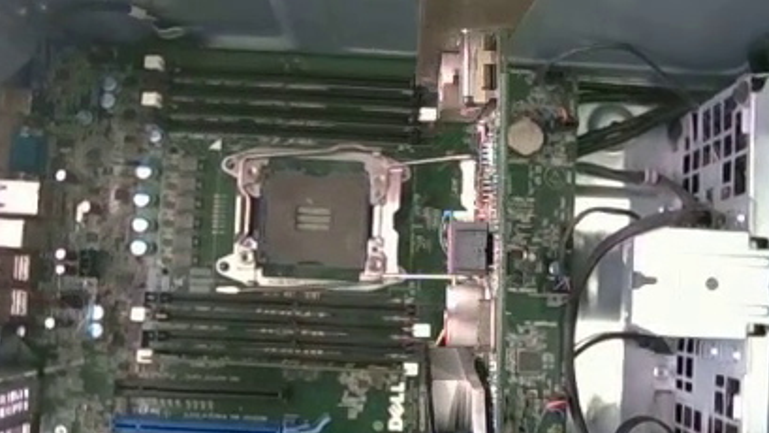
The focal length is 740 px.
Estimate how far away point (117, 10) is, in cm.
35.9
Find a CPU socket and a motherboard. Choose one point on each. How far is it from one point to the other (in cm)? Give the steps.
CPU socket: pixel (313, 208), depth ≈ 40.5 cm
Motherboard: pixel (264, 234), depth ≈ 40.3 cm
Offset across the image ≈ 3.0 cm
Depth offset = 40.5 - 40.3 = 0.2 cm
Straight-line distance = sqrt(offset across the image^2 + depth offset^2) = sqrt(3.0^2 + 0.2^2) = 3.0 cm
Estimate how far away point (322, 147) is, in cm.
40.7
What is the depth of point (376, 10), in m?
0.34
